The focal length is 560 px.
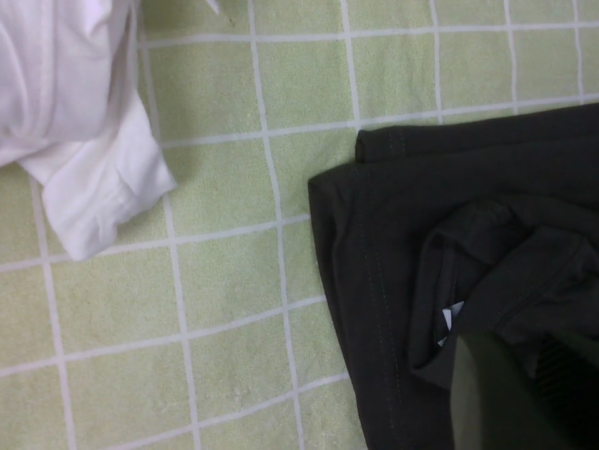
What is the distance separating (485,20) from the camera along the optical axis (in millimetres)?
283

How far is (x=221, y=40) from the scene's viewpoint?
0.765 feet

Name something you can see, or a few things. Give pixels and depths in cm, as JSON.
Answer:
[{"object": "checked cloth", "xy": [227, 281], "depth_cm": 24.1}]

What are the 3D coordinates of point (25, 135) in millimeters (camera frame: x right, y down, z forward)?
(-80, -26, 167)

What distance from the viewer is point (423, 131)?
26.9cm

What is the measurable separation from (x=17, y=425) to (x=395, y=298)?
16.7 cm

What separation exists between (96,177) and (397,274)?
0.470 feet

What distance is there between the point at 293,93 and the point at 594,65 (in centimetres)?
18.1

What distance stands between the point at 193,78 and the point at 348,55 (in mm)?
72

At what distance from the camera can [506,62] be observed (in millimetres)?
290

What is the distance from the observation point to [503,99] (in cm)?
29.0

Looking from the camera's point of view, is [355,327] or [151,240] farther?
[355,327]

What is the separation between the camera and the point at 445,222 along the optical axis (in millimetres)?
264

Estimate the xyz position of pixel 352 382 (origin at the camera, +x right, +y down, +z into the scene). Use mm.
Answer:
(25, 76, 269)

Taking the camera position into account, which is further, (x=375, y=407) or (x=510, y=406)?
(x=375, y=407)

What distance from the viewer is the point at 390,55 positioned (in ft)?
0.86

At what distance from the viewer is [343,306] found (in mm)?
260

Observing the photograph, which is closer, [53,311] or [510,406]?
[510,406]
